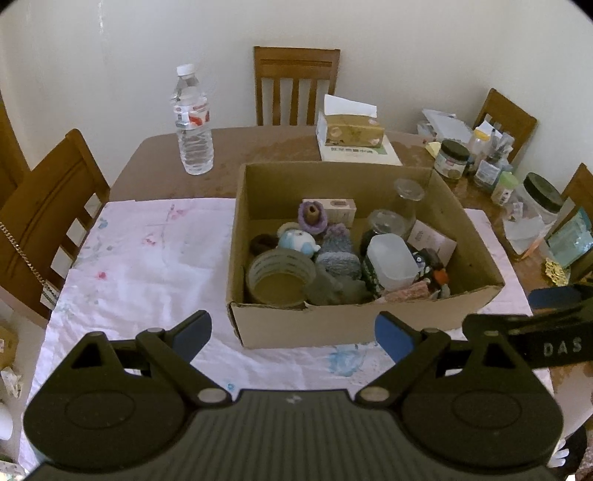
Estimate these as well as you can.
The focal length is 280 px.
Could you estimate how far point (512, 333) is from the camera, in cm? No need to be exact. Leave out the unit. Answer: 10
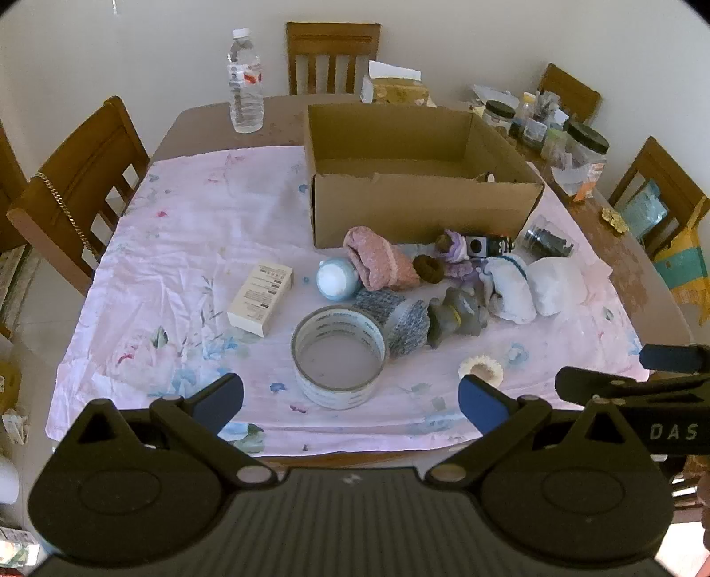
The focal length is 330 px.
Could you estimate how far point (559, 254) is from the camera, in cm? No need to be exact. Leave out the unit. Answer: 38
